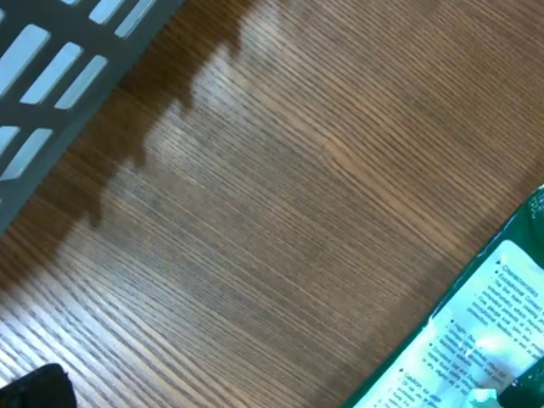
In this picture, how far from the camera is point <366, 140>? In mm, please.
I'd estimate 228mm.
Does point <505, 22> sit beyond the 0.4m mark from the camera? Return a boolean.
False
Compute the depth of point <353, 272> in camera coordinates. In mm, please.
That's 231mm.
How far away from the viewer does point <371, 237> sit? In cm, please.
23.0cm or so.
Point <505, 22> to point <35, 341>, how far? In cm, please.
The distance is about 29.0cm.
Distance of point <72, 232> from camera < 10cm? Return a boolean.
False
